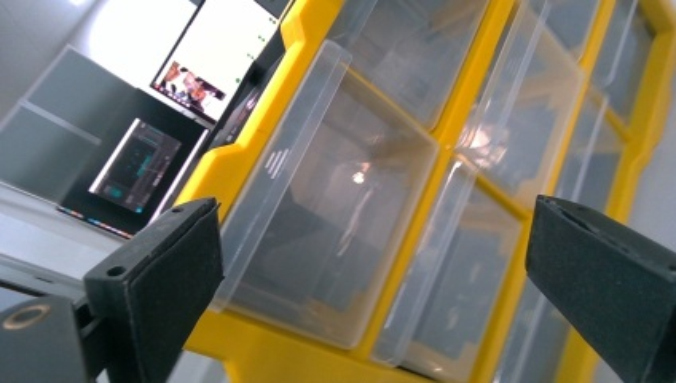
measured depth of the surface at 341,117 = 158 millimeters
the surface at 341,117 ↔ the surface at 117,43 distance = 3784 millimeters
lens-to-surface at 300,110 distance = 145 millimeters
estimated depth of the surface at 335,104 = 157 millimeters
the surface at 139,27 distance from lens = 3172 millimeters
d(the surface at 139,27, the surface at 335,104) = 3827 millimeters
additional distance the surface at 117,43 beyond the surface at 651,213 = 2815 millimeters
